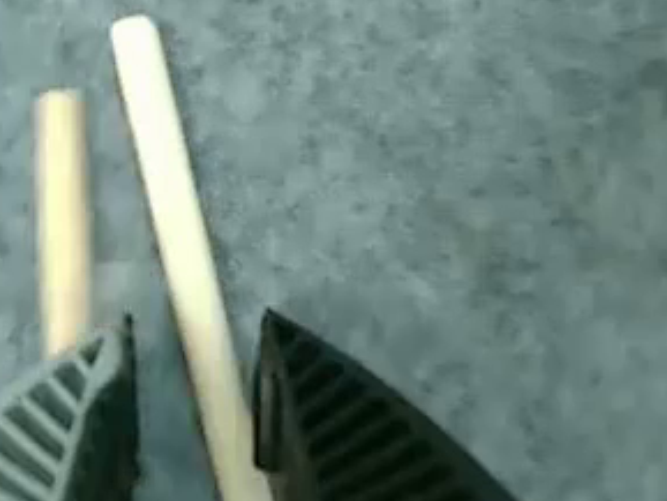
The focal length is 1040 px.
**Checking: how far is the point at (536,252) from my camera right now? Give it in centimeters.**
about 15.9 cm

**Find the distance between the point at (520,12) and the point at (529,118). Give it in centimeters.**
about 1.6 cm

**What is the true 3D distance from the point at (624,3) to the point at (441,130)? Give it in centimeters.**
about 3.6 cm

